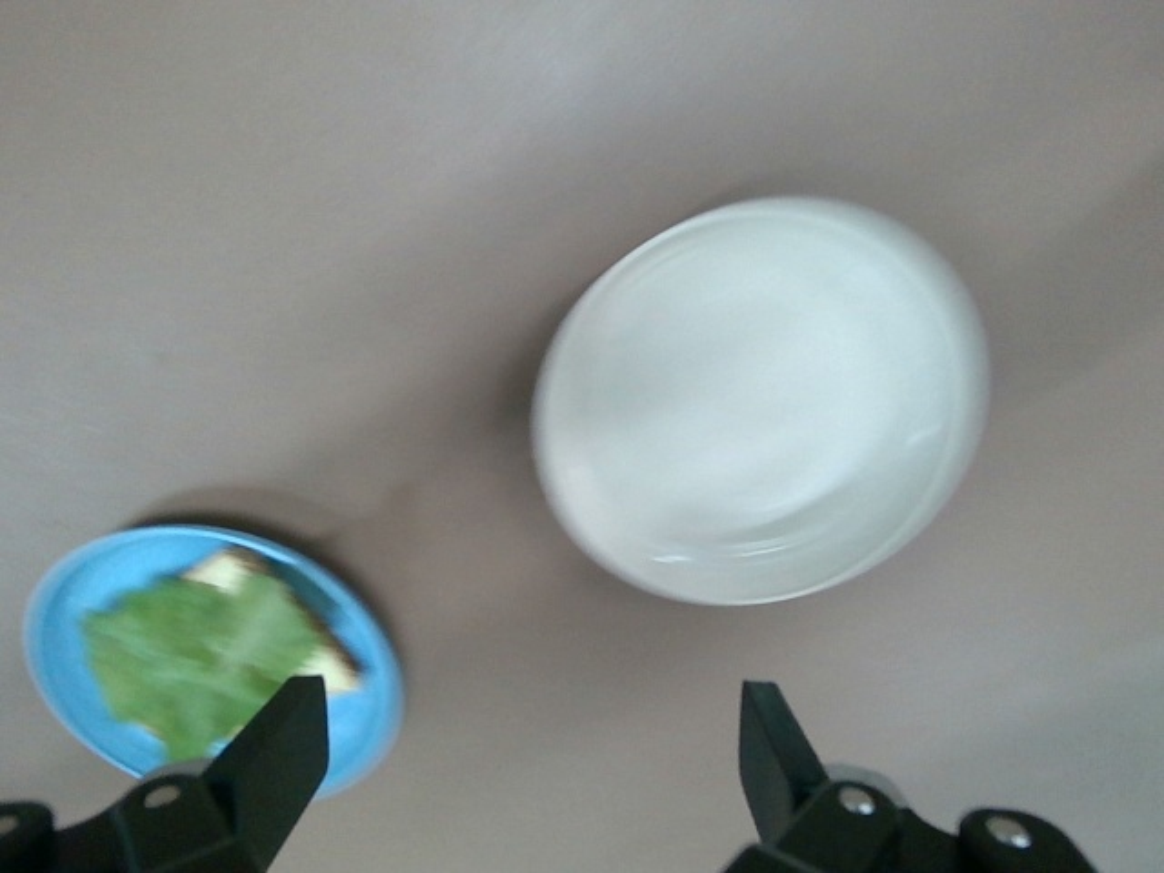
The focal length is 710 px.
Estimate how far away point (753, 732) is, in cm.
13.4
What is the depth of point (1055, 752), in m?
0.442
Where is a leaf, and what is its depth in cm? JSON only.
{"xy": [188, 655], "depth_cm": 37.6}
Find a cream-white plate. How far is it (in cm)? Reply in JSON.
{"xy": [761, 395], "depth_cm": 34.0}
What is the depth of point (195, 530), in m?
0.349
